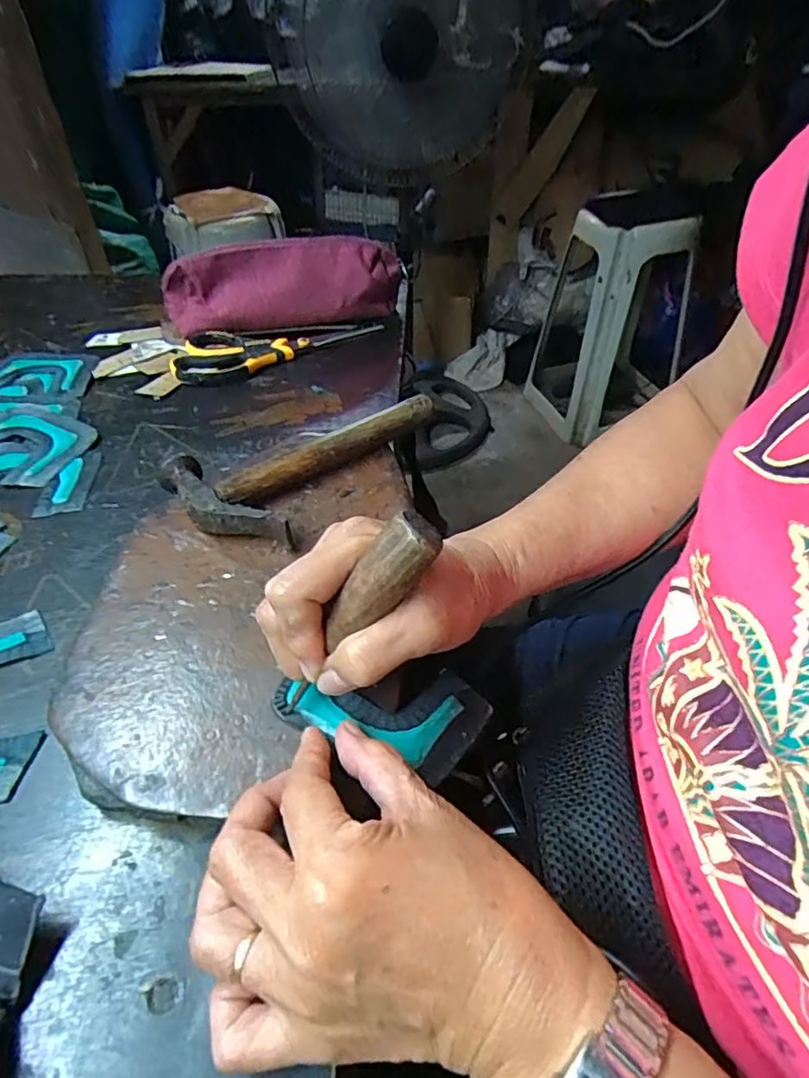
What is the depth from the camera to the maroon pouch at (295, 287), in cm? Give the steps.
Opposite edges: (162, 299), (400, 270)
Physical size across the line of sight ~ 23.7 cm
Size in pixels = sqrt((400 - 162)**2 + (299 - 270)**2) = 240 px
Focal length ~ 590 px
Distance from the camera = focal length * physical size / size in pixels = 590 * 23.7 / 240 = 58.3 cm
